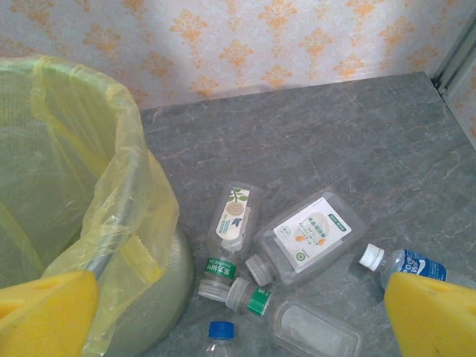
**Question:** After the wrist spins the camera 360 degrees about its viewing axis, where does the yellow bag at [86, 195] appear, left or right?
**Answer:** left

**Question:** If the yellow bag at [86, 195] were shoved to the right across the picture, would it head toward the edge or the middle?
**Answer:** the middle

